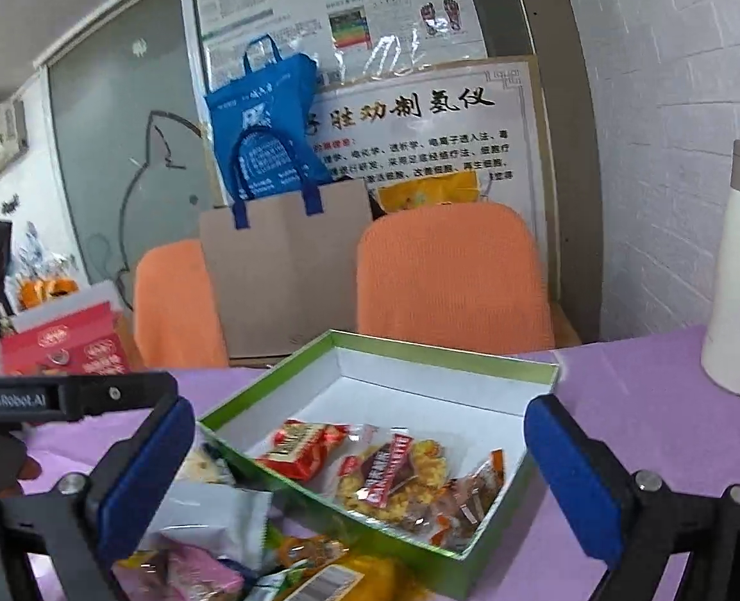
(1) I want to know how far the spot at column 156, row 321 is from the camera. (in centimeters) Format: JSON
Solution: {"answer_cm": 103.0}
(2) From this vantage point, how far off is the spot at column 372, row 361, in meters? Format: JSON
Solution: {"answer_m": 0.464}
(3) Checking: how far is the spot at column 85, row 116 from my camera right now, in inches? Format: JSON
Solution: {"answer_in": 44.7}
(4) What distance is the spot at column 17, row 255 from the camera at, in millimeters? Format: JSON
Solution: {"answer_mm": 1536}
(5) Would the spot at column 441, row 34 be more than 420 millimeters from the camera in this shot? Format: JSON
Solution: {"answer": true}
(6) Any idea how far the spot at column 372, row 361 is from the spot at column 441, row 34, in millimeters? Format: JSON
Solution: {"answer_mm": 841}
